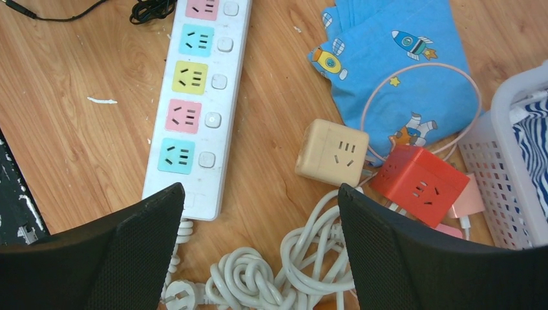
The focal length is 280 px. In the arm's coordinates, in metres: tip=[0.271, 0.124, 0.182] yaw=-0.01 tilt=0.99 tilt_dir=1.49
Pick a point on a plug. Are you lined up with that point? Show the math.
Plug: pixel (333, 148)
Going straight down, the gripper lands at: (251, 188)
Offset right in the image: about 0.077 m
Offset up in the image: about 0.038 m
Image right, in the arm's axes = (cos(yaw), sin(yaw)) = (cos(-0.01), sin(-0.01)) = (1.000, -0.010)
Image up, in the arm's axes = (-sin(yaw), cos(yaw)) = (0.010, 1.000)
Move = offset right * image right + offset up * image up = 0.077 * (1.000, -0.010) + 0.038 * (0.010, 1.000) = (0.077, 0.037) m
New position = tip + move = (0.271, 0.124) + (0.077, 0.037) = (0.348, 0.161) m
Distance to move = sqrt(0.077^2 + 0.037^2) = 0.085 m
Lined up (within 0.02 m)? 0.085 >= 0.02, so no
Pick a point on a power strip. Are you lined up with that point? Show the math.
Power strip: pixel (204, 61)
Going straight down, the gripper lands at: (251, 188)
Offset right in the image: about -0.052 m
Offset up in the image: about 0.133 m
Image right, in the arm's axes = (cos(yaw), sin(yaw)) = (cos(-0.01), sin(-0.01)) = (1.000, -0.010)
Image up, in the arm's axes = (-sin(yaw), cos(yaw)) = (0.010, 1.000)
Move = offset right * image right + offset up * image up = -0.052 * (1.000, -0.010) + 0.133 * (0.010, 1.000) = (-0.051, 0.134) m
New position = tip + move = (0.271, 0.124) + (-0.051, 0.134) = (0.220, 0.258) m
Distance to move = sqrt((-0.051)^2 + 0.134^2) = 0.143 m
Lined up (within 0.02 m)? 0.143 >= 0.02, so no
